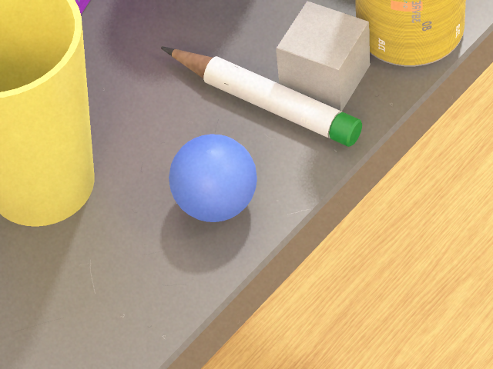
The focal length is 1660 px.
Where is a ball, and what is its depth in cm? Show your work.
Position in the image: (212, 177)
Edge pixels: (181, 209), (243, 147)
Span in the image = √((243 - 181)² + (209 - 147)²) = 88 px
Physical span ≈ 3.9 cm
Distance = focal length · physical span / span in the image = 1660 · 3.9 / 88 = 73.6 cm
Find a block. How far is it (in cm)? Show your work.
Position in the image: (324, 54)
Edge pixels: (305, 94), (342, 12)
Span in the image = √((342 - 305)² + (94 - 12)²) = 90 px
Physical span ≈ 4.3 cm
Distance = focal length · physical span / span in the image = 1660 · 4.3 / 90 = 79.3 cm
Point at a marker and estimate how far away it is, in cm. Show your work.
Position in the image: (272, 96)
Edge pixels: (254, 104), (266, 78)
Span in the image = √((266 - 254)² + (104 - 78)²) = 29 px
Physical span ≈ 1.3 cm
Distance = focal length · physical span / span in the image = 1660 · 1.3 / 29 = 74.4 cm
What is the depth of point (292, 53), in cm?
77.3
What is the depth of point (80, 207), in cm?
76.9
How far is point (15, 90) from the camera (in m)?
0.68
